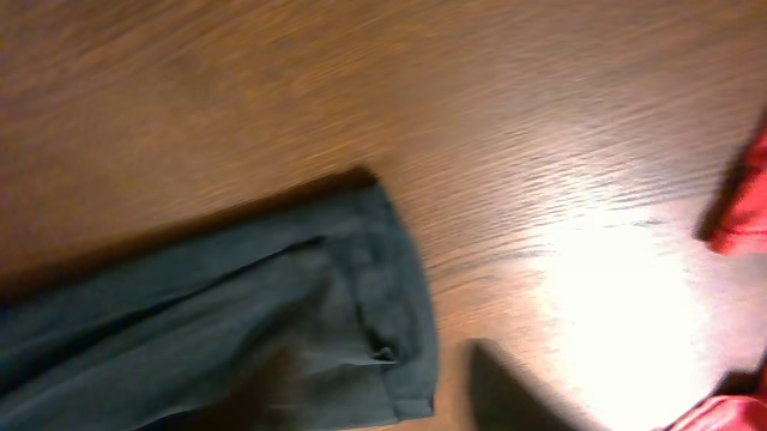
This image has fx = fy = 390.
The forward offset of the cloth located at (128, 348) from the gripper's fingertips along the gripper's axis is 0.102m.
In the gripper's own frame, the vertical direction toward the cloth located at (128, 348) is down.
